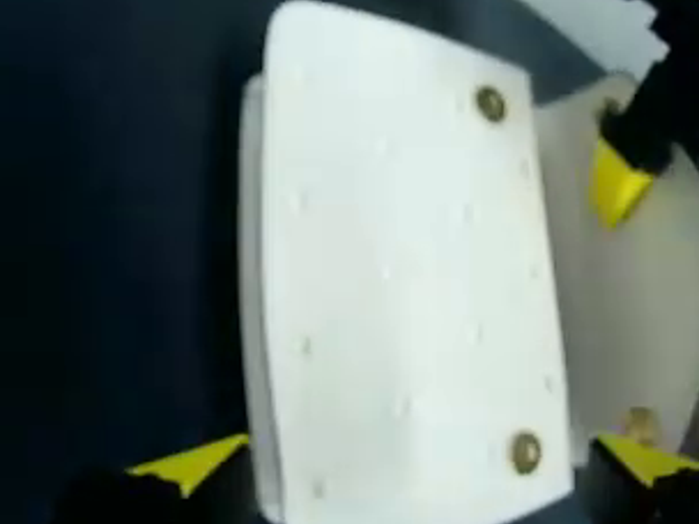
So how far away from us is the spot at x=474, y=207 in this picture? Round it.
7 inches
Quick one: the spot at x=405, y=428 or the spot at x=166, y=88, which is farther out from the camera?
the spot at x=166, y=88
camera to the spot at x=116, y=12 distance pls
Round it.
7 inches
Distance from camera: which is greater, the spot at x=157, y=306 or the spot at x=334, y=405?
the spot at x=157, y=306
